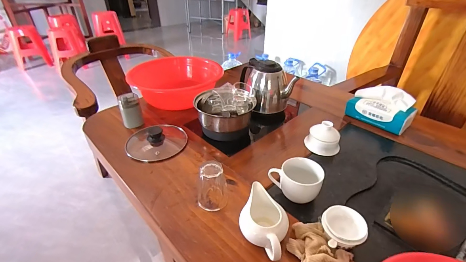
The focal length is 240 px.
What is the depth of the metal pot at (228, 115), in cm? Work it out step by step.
Opposite edges: (193, 104), (255, 104)
Real size ≈ 17.1 cm
Size in pixels = 255 − 193 = 62 px
Distance from the camera = focal length × real size ÷ size in pixels = 240 × 17.1 ÷ 62 = 66.2 cm
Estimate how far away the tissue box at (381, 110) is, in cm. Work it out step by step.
Opposite edges: (354, 94), (414, 117)
Real size ≈ 18.3 cm
Size in pixels = √((414 − 354)² + (117 − 94)²) = 64 px
Distance from the camera = focal length × real size ÷ size in pixels = 240 × 18.3 ÷ 64 = 68.6 cm
